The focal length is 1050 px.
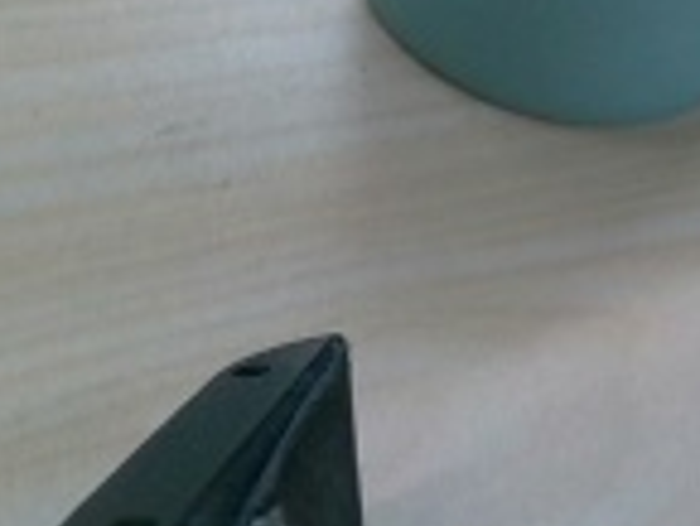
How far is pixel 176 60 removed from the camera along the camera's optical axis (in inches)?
6.37

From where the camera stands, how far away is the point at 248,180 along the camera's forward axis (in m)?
0.151

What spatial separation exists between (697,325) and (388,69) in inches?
2.39

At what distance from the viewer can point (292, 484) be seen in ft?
0.276

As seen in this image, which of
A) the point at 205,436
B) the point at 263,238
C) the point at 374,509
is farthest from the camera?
the point at 263,238

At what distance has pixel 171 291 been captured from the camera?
0.140m

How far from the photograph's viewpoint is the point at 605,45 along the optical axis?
14.5 centimetres

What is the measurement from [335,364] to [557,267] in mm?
60

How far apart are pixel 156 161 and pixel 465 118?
0.144 ft

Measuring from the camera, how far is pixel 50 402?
0.131m

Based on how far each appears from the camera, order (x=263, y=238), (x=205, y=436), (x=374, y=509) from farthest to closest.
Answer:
(x=263, y=238) > (x=374, y=509) > (x=205, y=436)

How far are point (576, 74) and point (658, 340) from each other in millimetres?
40

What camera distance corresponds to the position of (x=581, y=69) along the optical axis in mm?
150

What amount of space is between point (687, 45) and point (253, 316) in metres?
0.071

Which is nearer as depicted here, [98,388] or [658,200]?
[98,388]

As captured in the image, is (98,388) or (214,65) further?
(214,65)

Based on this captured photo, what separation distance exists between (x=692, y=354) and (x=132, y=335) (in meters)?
0.072

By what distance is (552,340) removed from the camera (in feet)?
0.459

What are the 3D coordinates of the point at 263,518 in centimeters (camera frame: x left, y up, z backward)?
(0.6, -1.9, -8.0)

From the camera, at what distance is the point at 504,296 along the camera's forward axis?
0.469ft

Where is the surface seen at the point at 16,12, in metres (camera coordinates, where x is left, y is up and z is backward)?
(0.044, 0.035, -0.164)

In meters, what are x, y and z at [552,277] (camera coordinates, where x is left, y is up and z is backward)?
(-0.028, -0.002, -0.146)

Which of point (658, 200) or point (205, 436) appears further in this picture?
point (658, 200)
